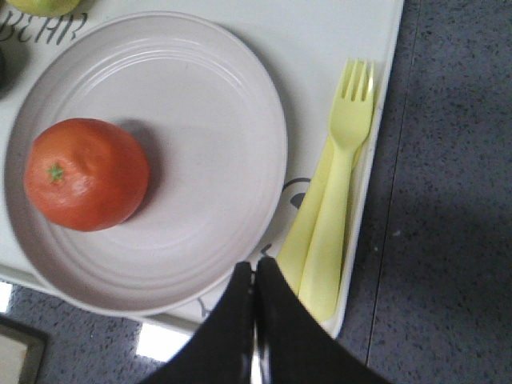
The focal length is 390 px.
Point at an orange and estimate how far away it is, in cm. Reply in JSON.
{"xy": [86, 178], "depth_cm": 22.1}
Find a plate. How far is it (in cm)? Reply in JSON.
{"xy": [170, 76], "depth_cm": 28.8}
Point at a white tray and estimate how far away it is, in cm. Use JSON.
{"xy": [302, 40], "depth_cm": 26.9}
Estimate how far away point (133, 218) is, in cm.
27.5
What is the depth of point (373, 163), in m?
0.247
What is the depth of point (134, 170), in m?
0.238
